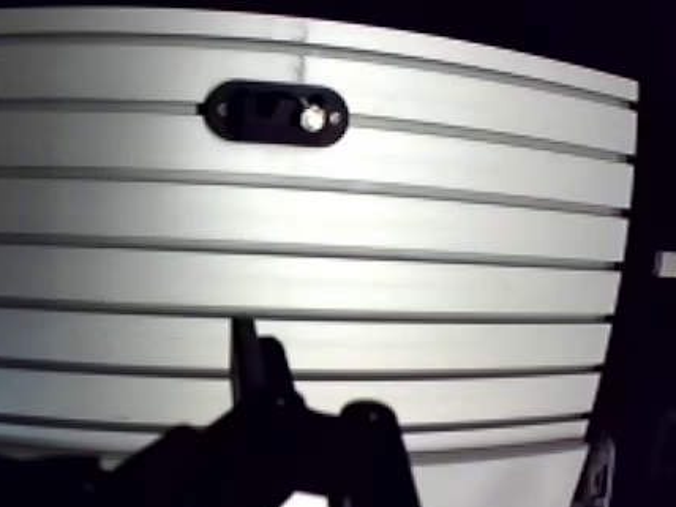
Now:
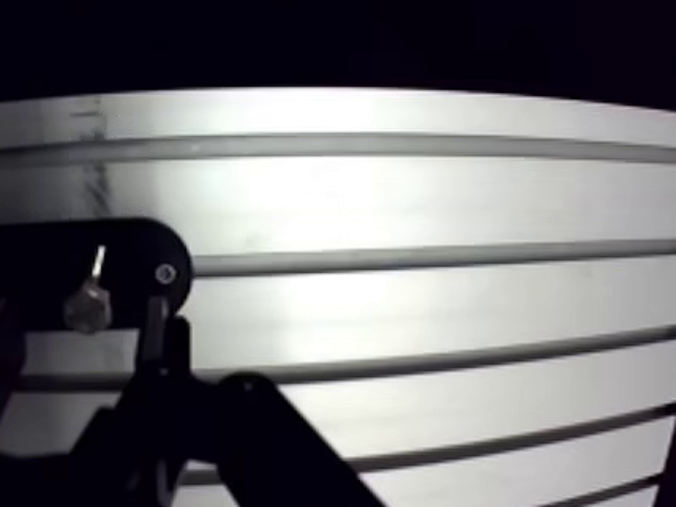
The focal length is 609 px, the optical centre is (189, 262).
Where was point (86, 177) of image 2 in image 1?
[293, 61]
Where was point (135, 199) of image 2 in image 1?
[318, 77]
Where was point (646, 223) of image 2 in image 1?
[597, 138]
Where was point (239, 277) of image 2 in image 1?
[369, 128]
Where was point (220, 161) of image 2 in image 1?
[365, 63]
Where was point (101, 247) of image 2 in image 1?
[303, 98]
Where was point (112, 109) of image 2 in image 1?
[311, 28]
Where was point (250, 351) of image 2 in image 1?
[372, 171]
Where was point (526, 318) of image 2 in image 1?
[523, 179]
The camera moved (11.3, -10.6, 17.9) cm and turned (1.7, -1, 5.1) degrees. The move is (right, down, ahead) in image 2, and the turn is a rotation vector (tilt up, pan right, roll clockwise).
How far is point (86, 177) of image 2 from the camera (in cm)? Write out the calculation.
Same point in image 1: (293, 61)
Lens distortion: too large to triangulate
Estimated depth ≈ 24.7 cm
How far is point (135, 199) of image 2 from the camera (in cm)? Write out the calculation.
Same point in image 1: (318, 77)
Lens distortion: too large to triangulate
Estimated depth ≈ 24.8 cm
